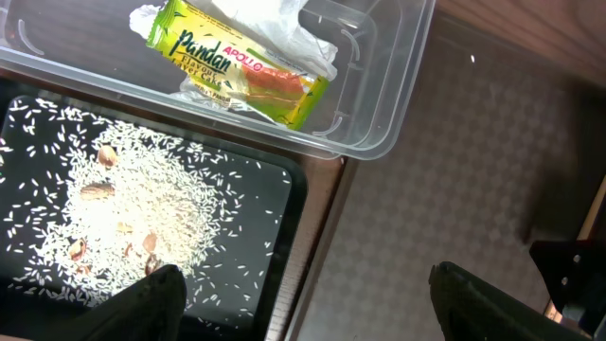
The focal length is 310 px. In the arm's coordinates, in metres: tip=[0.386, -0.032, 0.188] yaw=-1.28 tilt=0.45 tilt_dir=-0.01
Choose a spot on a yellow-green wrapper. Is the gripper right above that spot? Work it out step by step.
Yellow-green wrapper: pixel (239, 72)
Where the gripper would land: (274, 201)
Gap right in the image ≈ -0.031 m
Gap up in the image ≈ 0.109 m
Image right, in the arm's axes = (cos(yaw), sin(yaw)) = (cos(-1.28), sin(-1.28)) = (0.287, -0.958)
Image up, in the arm's axes = (-sin(yaw), cos(yaw)) = (0.958, 0.287)
Move = gap right × image right + gap up × image up = -0.031 × (0.287, -0.958) + 0.109 × (0.958, 0.287) = (0.096, 0.061) m
New position = tip + move = (0.386, -0.032) + (0.096, 0.061) = (0.482, 0.029) m
Length of the move = √(0.096² + 0.061²) = 0.114 m
Lined up (within 0.02 m)? 0.114 ≥ 0.02, so no
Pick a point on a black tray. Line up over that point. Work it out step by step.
Black tray: pixel (276, 195)
Where the gripper would land: (274, 201)
Gap right in the image ≈ 0.002 m
Gap up in the image ≈ 0.006 m
Image right, in the arm's axes = (cos(yaw), sin(yaw)) = (cos(-1.28), sin(-1.28)) = (0.287, -0.958)
Image up, in the arm's axes = (-sin(yaw), cos(yaw)) = (0.958, 0.287)
Move = gap right × image right + gap up × image up = 0.002 × (0.287, -0.958) + 0.006 × (0.958, 0.287) = (0.006, 0.000) m
New position = tip + move = (0.386, -0.032) + (0.006, 0.000) = (0.392, -0.032) m
Length of the move = √(0.006² + 0.000²) = 0.006 m
Lined up before the move (within 0.02 m)? 0.006 < 0.02, so yes
